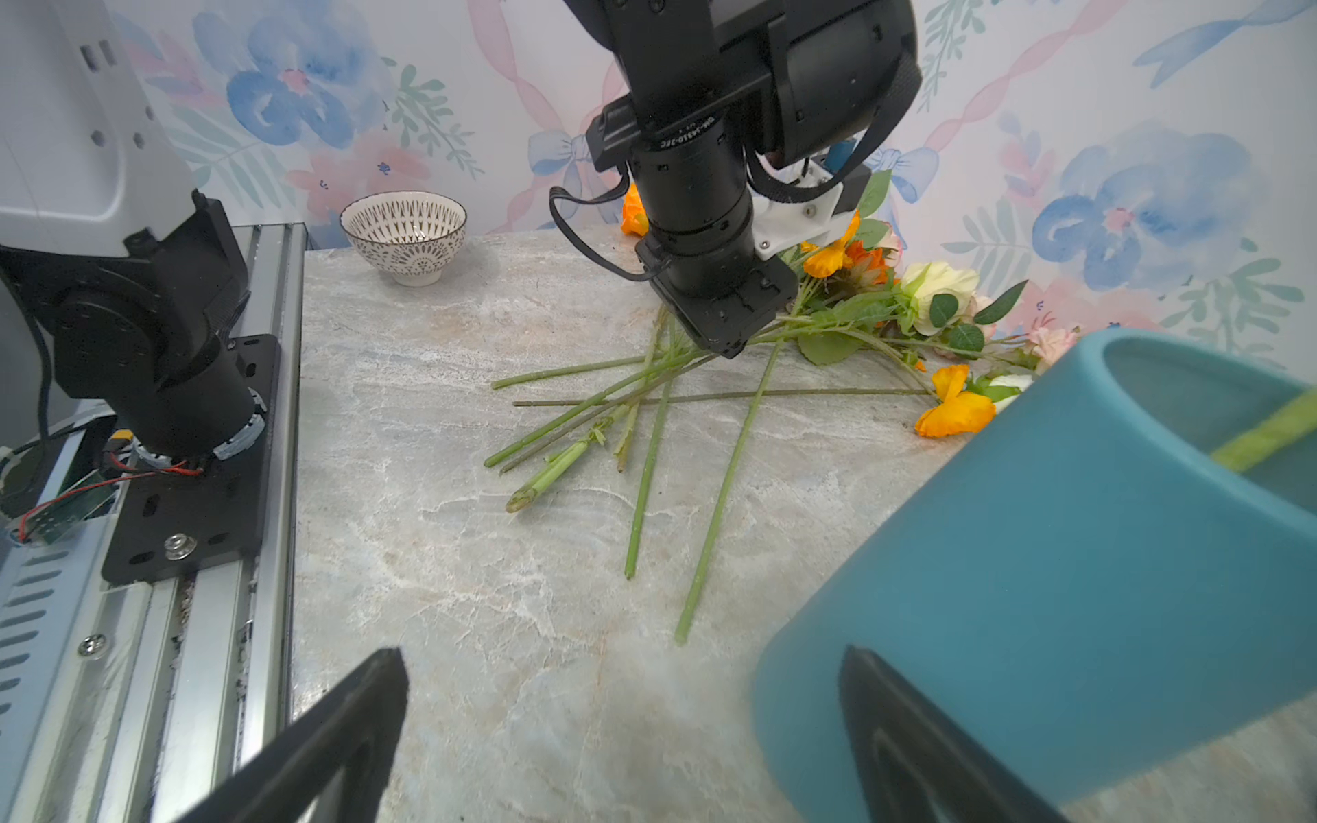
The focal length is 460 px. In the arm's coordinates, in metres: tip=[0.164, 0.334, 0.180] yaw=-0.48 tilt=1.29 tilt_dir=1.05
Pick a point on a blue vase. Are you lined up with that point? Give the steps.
Blue vase: at (1081, 590)
Where the gripper would land if lowered vertically: (571, 822)
Error right in the image ≈ 0.104 m
Error up in the image ≈ 0.015 m
Image right, in the arm's axes = (cos(yaw), sin(yaw)) = (cos(-0.48), sin(-0.48)) = (0.887, -0.462)
Image up, in the arm's axes = (-sin(yaw), cos(yaw)) = (0.462, 0.887)
Move = error right × image right + error up × image up = 0.104 × (0.887, -0.462) + 0.015 × (0.462, 0.887) = (0.099, -0.035) m
Target = tip + move = (0.164, 0.334) + (0.099, -0.035) = (0.263, 0.299) m
Length of the move = √(0.099² + (-0.035)²) = 0.105 m
Lined up (within 0.02 m)? 0.105 ≥ 0.02, so no
